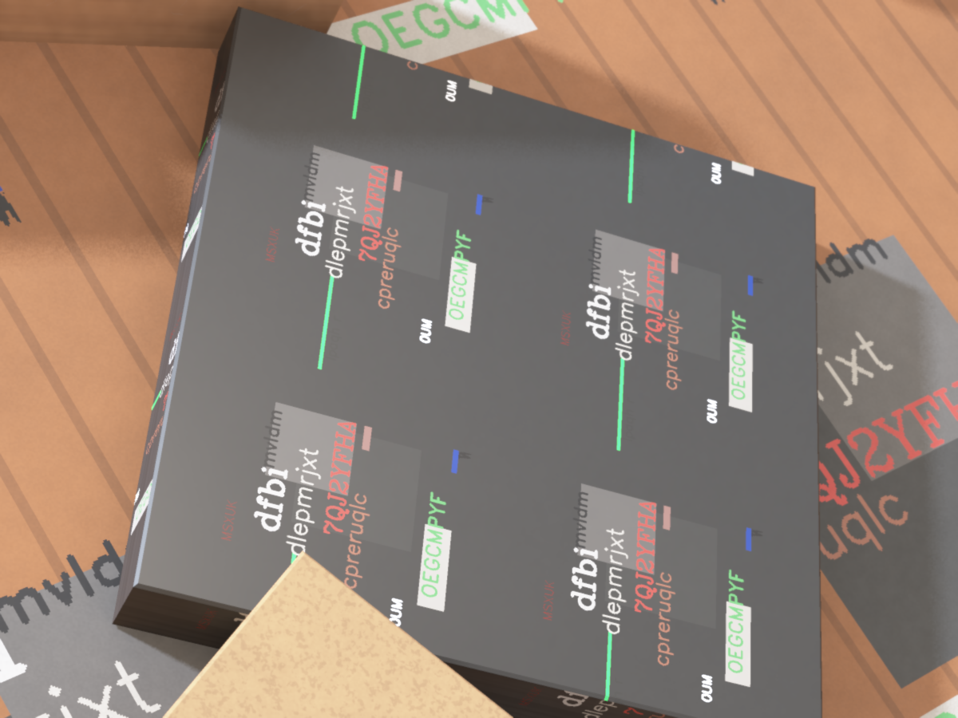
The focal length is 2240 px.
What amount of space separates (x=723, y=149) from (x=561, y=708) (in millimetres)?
203

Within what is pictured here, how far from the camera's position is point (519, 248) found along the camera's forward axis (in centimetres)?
58.7

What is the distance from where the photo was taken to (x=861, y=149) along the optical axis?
0.686 m

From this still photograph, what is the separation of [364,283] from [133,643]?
0.359 feet

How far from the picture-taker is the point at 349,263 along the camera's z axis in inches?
22.21

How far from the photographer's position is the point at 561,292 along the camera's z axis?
1.919 ft

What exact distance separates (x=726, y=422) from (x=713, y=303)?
0.121 feet

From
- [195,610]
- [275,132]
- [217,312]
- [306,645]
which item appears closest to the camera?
[306,645]

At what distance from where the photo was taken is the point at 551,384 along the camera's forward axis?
568mm

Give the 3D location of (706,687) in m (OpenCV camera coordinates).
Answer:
(0.054, 0.079, 0.539)

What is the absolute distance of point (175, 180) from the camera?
0.585 metres

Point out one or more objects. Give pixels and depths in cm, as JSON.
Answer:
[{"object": "box", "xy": [488, 388], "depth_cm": 56.0}]

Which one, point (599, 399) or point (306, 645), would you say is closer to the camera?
point (306, 645)

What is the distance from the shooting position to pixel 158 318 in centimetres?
56.1

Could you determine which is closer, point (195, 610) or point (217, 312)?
point (195, 610)

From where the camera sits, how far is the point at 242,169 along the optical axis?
1.860 feet

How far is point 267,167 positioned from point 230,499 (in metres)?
0.097

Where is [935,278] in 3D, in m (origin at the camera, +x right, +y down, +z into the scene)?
(0.136, -0.024, 0.669)
